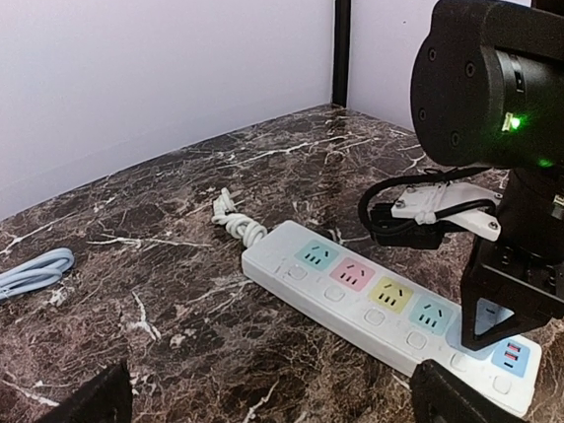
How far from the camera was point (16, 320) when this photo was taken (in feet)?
0.91

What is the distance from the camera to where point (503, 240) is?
170 millimetres

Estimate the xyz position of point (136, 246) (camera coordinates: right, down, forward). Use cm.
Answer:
(-17.7, 4.3, 38.6)

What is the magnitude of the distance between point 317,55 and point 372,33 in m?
0.15

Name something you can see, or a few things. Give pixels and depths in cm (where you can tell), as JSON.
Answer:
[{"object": "pale blue cable", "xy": [10, 282]}, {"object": "green light", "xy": [513, 122], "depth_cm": 9.6}, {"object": "dark marble table", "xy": [158, 217], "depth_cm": 43.4}]

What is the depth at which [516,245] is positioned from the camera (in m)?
0.16

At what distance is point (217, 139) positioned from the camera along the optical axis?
0.64m

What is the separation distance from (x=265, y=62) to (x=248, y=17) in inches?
4.38

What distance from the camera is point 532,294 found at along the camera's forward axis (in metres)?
0.14

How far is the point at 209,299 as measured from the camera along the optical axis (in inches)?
12.77

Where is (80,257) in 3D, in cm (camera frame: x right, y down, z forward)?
(-24.9, 5.8, 36.5)

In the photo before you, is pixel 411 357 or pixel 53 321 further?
pixel 53 321

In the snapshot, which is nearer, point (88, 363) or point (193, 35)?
point (88, 363)

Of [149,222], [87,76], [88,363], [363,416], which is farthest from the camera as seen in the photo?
[87,76]

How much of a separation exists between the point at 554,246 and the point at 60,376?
38.5 cm

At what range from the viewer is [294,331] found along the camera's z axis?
0.963ft

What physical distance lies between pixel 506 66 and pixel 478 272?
0.11 metres

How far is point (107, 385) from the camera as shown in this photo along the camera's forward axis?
0.07 m
